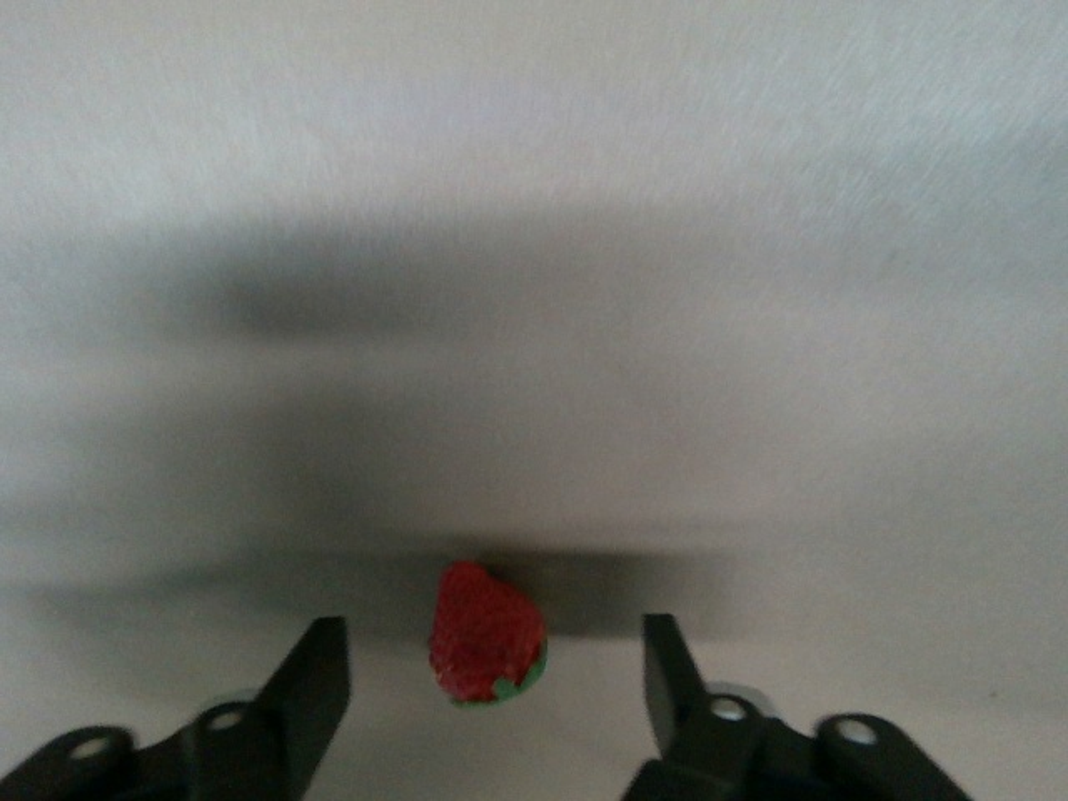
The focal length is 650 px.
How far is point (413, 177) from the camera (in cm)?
15.6
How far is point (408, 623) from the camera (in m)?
0.19
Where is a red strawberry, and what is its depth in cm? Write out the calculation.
Pixel: (488, 641)
Opposite edges: (488, 573), (488, 701)
Size in the image = 701 - 573 = 128 px
True size ≈ 3.2 cm
Distance from the camera = focal length · true size / size in the image = 650 · 3.2 / 128 = 16.2 cm
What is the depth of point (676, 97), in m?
0.14
